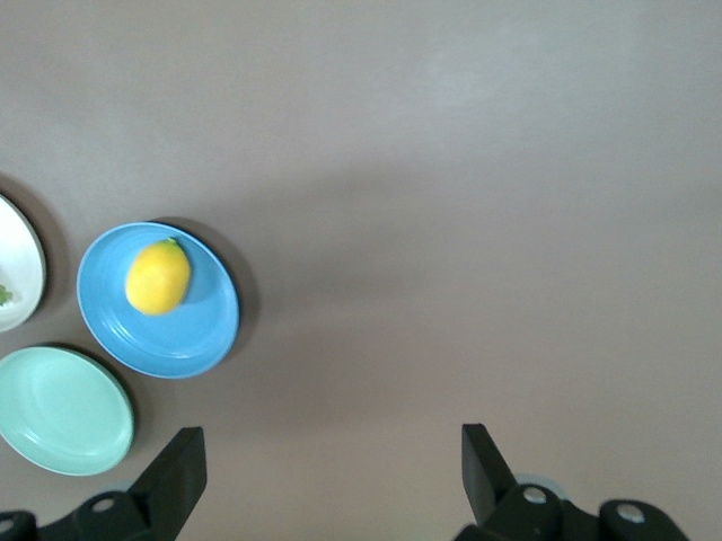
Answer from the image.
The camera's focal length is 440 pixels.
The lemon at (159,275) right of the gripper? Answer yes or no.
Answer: No
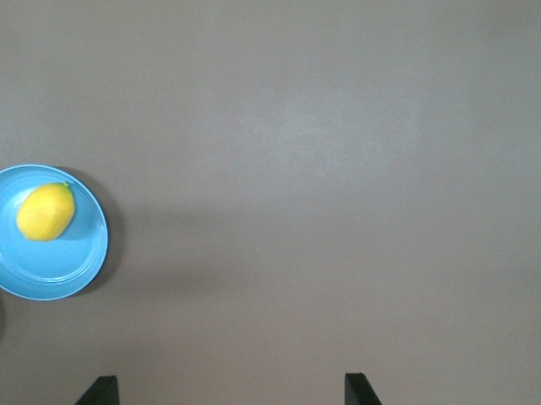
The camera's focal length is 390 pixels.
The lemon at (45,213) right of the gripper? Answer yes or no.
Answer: No
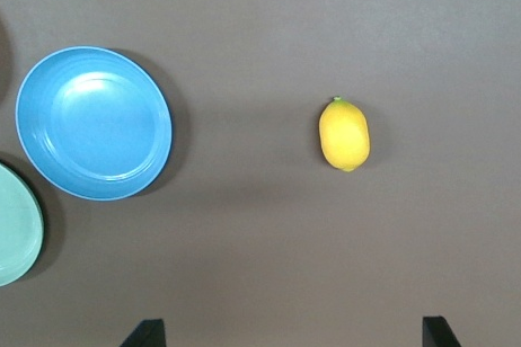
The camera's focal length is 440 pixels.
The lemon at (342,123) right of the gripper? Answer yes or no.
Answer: Yes
